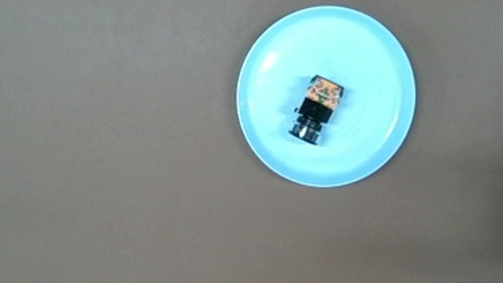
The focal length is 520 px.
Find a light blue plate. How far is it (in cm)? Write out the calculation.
Location: (336, 42)
Edge pixels: (262, 161), (391, 32)
Apparent size = sqrt((391 - 262)^2 + (161 - 32)^2) = 182 px
Real size ≈ 18.7 cm
Depth = focal length * real size / apparent size = 520 * 18.7 / 182 = 53.4 cm
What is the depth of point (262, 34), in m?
0.554
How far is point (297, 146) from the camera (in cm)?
57.4
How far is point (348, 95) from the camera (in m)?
0.558
